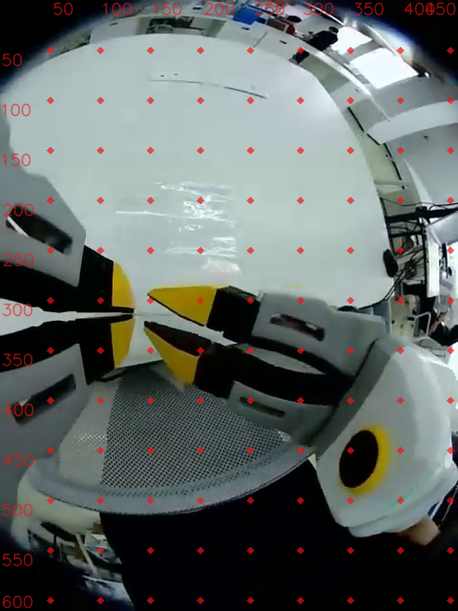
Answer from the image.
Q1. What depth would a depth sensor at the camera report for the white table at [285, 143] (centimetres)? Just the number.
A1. 31.8

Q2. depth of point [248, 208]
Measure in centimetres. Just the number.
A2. 29.3

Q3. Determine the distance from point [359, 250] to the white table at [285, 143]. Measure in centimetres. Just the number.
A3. 31.5

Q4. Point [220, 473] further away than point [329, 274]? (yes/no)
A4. No

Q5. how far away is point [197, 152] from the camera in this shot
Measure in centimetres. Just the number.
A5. 25.3

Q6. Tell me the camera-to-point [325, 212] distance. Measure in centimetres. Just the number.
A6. 36.4

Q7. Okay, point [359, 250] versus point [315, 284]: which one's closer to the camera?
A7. point [315, 284]

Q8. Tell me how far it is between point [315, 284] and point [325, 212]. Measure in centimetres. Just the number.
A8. 17.0

